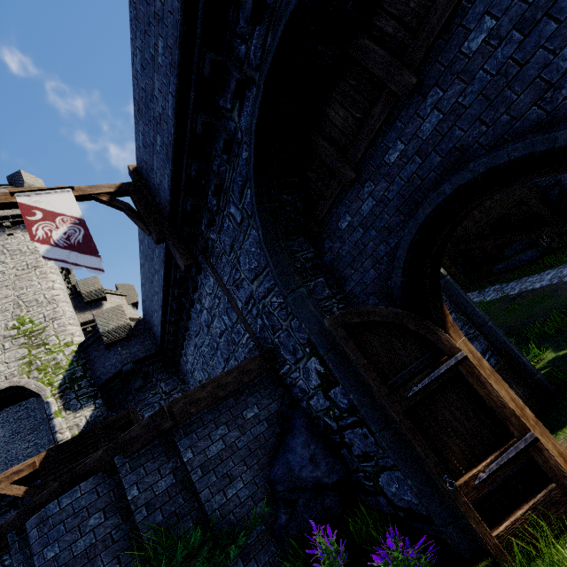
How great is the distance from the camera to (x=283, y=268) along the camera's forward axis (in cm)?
503

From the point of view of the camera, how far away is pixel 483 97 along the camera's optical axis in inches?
122

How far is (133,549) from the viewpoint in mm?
4793

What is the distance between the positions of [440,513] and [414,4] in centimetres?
638

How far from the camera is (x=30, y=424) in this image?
2586 cm

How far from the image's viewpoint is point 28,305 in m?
15.0

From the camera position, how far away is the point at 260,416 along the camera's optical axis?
607 centimetres

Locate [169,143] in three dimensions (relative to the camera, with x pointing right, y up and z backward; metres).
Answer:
(-2.54, 3.11, -6.32)

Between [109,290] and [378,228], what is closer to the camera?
[378,228]

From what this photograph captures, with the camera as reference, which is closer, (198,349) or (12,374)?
(198,349)

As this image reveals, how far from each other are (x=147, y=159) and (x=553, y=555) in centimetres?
1024

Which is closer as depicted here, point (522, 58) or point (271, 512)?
point (522, 58)

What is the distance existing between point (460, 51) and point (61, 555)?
358 inches

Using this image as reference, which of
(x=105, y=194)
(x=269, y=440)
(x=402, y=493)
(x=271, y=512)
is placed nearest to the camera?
(x=402, y=493)

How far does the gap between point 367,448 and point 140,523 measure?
401cm

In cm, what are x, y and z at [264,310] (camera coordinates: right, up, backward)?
(-42, -60, -626)

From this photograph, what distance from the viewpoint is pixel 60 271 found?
20922mm

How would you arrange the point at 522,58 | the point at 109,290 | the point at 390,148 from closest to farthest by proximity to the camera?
the point at 522,58, the point at 390,148, the point at 109,290

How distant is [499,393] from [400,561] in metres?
2.64

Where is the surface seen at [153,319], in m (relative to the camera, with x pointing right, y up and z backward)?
(-6.32, -1.75, -13.80)

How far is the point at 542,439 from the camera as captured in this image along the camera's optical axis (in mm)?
3836

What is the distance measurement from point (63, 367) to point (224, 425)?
12873 millimetres

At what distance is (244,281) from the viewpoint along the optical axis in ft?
21.5
